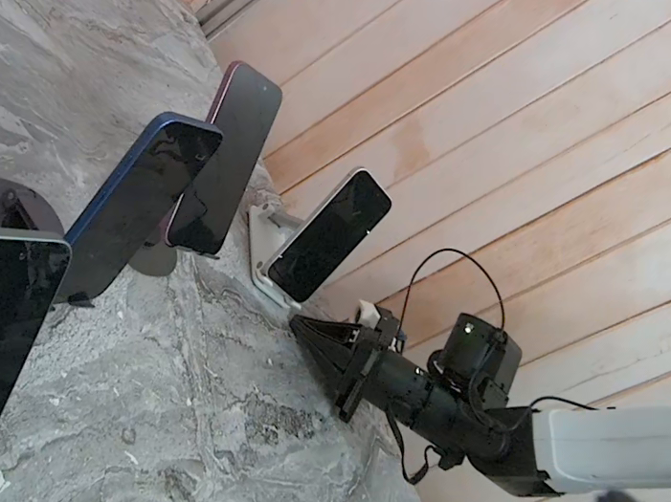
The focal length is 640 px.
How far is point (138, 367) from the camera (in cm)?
47.8
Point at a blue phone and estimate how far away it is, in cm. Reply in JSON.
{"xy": [175, 144], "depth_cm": 38.2}
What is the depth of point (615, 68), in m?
0.749
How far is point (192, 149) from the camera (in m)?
0.400
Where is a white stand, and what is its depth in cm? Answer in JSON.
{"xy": [271, 245], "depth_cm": 73.3}
